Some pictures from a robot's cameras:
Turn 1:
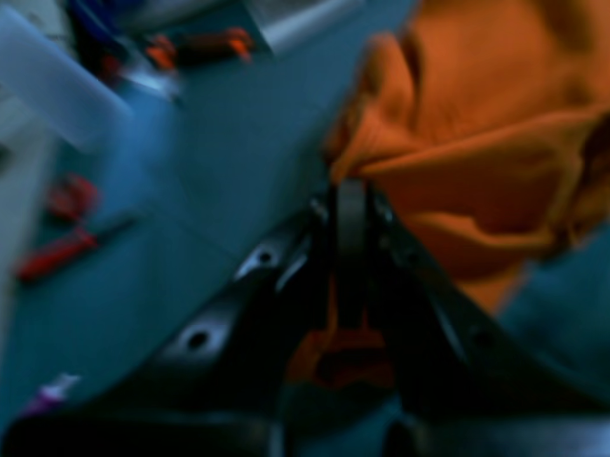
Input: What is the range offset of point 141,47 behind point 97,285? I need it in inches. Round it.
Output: 6 inches.
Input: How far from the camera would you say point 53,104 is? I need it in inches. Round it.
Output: Maybe 16 inches.
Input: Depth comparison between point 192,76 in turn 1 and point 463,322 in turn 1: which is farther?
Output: Point 192,76 in turn 1 is the more distant one.
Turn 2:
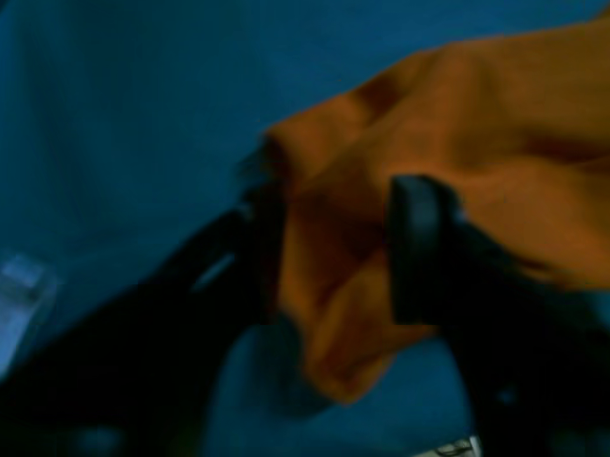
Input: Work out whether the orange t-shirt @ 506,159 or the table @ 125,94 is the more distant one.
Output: The table, by depth.
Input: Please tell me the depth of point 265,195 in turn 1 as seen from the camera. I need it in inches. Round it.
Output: Estimated at 12 inches.
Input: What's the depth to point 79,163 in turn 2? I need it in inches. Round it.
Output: Looks like 10 inches.
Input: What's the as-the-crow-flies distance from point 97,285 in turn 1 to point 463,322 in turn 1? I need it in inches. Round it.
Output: They're about 14 inches apart.
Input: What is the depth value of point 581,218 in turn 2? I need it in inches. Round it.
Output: It's about 7 inches away.
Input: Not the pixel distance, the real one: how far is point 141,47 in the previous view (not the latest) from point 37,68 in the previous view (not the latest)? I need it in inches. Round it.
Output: 6 inches
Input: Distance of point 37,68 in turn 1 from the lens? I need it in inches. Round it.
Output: 15 inches from the camera.
